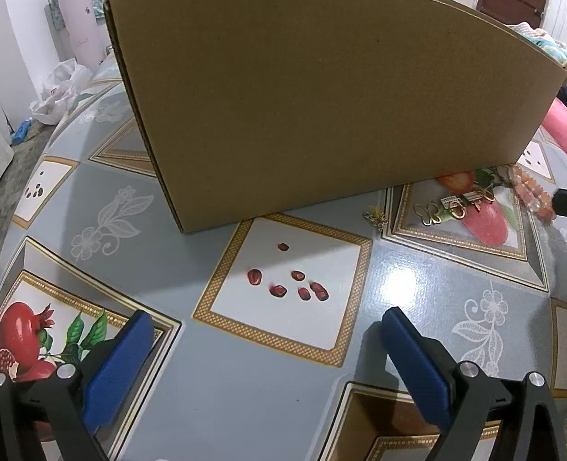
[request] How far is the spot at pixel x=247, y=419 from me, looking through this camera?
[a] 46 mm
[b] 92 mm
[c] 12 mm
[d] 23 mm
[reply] [b] 92 mm
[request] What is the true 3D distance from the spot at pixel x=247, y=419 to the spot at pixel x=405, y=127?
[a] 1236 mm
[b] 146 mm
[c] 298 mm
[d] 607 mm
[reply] [b] 146 mm
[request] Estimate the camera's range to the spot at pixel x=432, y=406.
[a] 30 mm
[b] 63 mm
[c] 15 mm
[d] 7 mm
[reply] [b] 63 mm
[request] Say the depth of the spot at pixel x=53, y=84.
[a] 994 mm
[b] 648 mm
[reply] [a] 994 mm
